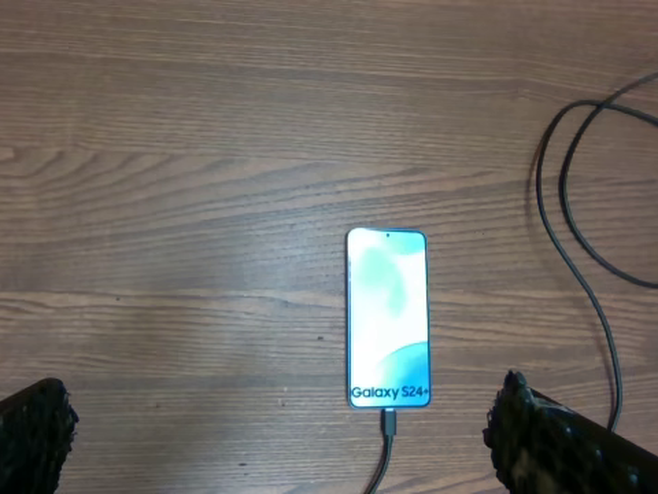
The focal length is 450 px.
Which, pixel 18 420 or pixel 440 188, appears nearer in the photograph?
pixel 18 420

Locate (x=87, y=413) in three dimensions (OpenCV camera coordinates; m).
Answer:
(-0.197, 0.136, 0.344)

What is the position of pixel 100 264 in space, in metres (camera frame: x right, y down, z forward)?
(-0.194, 0.015, 0.362)

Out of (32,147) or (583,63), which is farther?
(583,63)

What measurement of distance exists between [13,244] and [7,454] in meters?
0.35

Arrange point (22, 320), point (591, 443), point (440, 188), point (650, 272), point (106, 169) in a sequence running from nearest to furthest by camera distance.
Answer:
point (591, 443) → point (22, 320) → point (106, 169) → point (440, 188) → point (650, 272)

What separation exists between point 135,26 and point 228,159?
154mm

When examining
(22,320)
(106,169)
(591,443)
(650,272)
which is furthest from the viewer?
(650,272)

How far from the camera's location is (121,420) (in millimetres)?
349

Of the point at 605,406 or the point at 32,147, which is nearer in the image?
the point at 32,147

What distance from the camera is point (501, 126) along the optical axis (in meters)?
0.47

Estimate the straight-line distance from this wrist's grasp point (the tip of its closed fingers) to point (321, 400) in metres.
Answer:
0.31

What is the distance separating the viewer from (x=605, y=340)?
18.38 inches

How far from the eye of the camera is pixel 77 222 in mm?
363

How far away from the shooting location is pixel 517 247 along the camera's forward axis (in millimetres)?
458

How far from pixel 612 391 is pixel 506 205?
210 mm

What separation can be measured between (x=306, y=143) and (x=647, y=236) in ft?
1.23

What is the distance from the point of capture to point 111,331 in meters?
0.36

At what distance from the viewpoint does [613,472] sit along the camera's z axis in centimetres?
6.7

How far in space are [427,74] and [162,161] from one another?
0.911ft

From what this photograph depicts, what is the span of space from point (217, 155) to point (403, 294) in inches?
8.35

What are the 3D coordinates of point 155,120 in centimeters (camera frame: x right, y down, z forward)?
(-15.8, -11.5, 39.1)

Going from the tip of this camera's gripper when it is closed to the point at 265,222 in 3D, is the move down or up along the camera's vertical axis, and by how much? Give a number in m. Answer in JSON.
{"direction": "up", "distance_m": 0.056}

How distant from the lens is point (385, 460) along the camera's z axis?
39.2 cm

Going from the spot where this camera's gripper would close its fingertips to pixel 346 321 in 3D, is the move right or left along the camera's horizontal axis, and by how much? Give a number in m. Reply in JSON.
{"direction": "right", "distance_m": 0.024}

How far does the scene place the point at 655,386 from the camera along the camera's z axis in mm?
472

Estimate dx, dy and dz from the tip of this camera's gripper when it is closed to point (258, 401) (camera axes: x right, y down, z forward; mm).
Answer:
(-51, 99, 283)
